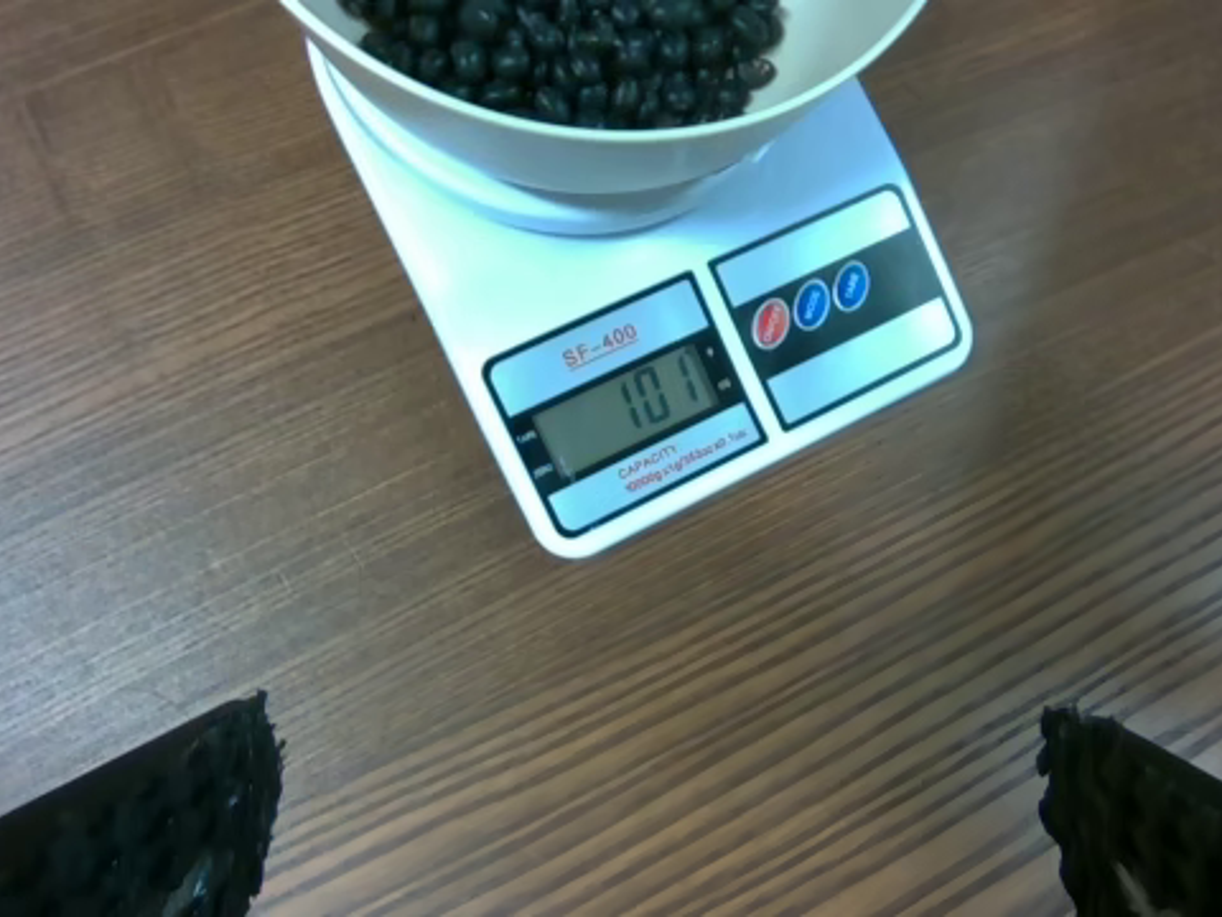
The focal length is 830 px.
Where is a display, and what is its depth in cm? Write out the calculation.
Pixel: (658, 396)
Edge pixels: (549, 448), (705, 372)
Size in the image = √((705 − 549)² + (448 − 372)²) = 174 px
Physical size ≈ 5.0 cm
Distance = focal length × physical size ÷ size in the image = 830 × 5.0 ÷ 174 = 23.9 cm
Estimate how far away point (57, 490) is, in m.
0.228
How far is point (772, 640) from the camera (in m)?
0.259
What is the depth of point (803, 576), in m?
0.263
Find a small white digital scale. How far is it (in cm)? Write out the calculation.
Pixel: (668, 347)
Edge pixels: (427, 312), (865, 101)
Size in the image = √((865 − 427)² + (312 − 101)²) = 486 px
Physical size ≈ 14.9 cm
Distance = focal length × physical size ÷ size in the image = 830 × 14.9 ÷ 486 = 25.4 cm
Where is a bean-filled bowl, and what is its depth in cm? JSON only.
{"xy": [589, 98], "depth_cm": 20.6}
